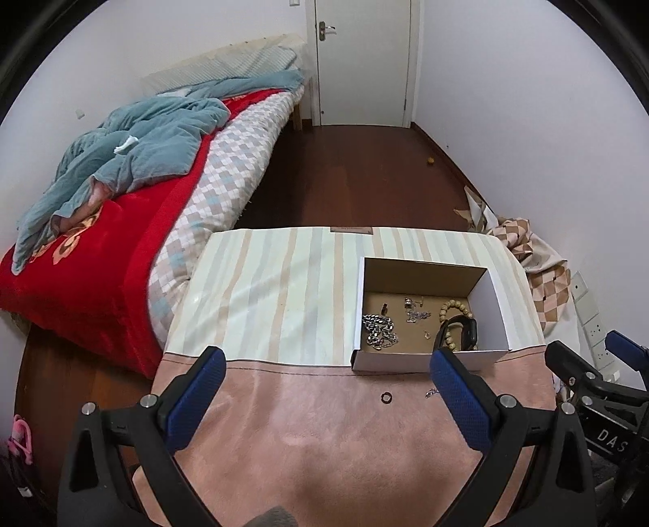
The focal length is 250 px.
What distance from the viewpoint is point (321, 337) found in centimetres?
30.4

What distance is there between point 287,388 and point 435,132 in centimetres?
201.4

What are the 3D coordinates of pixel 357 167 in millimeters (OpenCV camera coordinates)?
(191, -677, 1447)

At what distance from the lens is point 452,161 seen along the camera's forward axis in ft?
4.606

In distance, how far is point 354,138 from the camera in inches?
69.78

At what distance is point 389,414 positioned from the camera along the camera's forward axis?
0.241m

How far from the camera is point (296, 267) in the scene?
0.373 m

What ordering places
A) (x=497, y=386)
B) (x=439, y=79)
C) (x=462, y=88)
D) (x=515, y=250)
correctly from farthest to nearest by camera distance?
(x=439, y=79) → (x=462, y=88) → (x=515, y=250) → (x=497, y=386)

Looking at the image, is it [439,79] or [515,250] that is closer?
[515,250]

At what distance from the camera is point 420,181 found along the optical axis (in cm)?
136.1

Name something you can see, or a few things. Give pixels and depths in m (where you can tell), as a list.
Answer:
- small dark ring (385, 397)
- cardboard box (425, 355): 0.218 m
- pink cloth (324, 446): 0.222 m

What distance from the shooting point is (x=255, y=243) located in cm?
41.0

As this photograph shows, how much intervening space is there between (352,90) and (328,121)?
0.383m

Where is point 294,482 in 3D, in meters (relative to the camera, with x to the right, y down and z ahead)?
(-0.034, 0.219, 0.194)

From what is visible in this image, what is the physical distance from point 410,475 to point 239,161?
747 mm

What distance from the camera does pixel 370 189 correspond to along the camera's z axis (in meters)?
1.287

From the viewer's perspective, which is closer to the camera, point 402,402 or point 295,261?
point 402,402

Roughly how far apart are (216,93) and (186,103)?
34.14 inches
